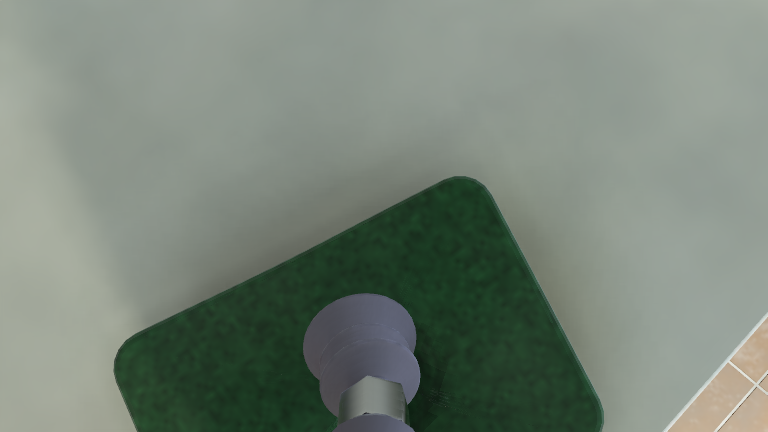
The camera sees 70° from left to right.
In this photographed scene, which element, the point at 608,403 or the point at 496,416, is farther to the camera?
the point at 608,403

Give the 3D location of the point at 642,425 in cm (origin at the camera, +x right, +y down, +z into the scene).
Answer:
(6.7, 5.5, 14.2)

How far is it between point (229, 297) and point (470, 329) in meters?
0.054

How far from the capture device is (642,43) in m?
0.151

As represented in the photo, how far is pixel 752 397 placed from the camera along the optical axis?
1.246 meters

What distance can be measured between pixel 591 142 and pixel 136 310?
137 millimetres

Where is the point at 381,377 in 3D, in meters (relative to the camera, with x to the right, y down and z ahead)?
(0.000, 0.031, 0.103)

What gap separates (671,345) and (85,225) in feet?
0.550

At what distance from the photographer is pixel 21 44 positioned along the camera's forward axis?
16.9cm

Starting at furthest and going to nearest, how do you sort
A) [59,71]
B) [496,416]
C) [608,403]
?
[59,71] > [608,403] > [496,416]

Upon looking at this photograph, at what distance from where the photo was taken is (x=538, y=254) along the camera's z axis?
0.148m

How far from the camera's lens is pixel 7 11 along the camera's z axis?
170 mm

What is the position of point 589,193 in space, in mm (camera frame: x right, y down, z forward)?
(56, -6, 149)

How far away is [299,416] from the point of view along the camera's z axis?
0.391ft

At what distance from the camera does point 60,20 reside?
168mm

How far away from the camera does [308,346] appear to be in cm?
11.5

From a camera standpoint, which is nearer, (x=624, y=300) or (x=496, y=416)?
(x=496, y=416)

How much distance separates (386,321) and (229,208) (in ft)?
0.221

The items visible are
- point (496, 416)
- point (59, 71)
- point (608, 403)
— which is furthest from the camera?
point (59, 71)

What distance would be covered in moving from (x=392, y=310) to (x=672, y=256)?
0.266 feet

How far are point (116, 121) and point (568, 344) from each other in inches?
5.52

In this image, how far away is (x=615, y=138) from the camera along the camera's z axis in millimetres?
149

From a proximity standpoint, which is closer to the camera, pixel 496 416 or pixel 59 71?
pixel 496 416
